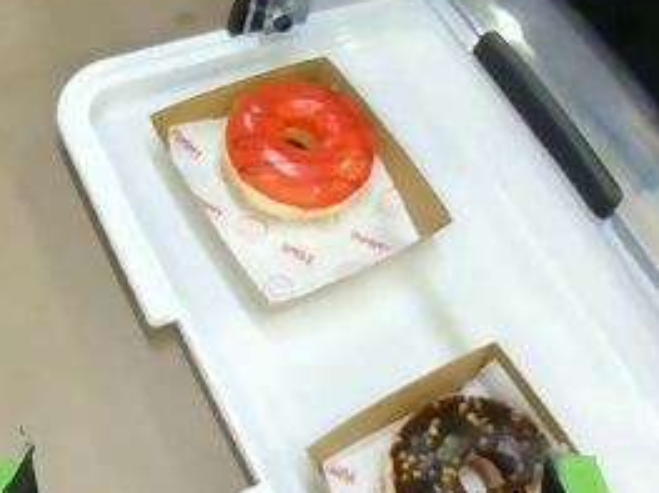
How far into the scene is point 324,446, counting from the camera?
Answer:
43.9 centimetres
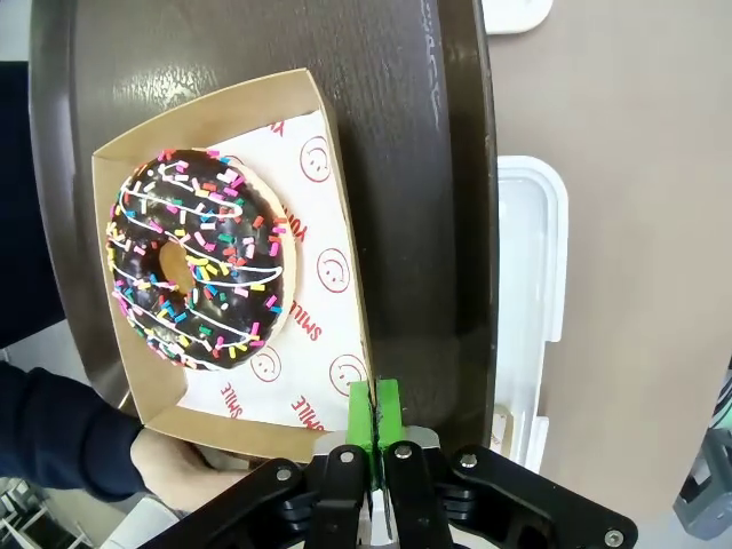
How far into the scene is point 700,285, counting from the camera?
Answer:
33.9 centimetres
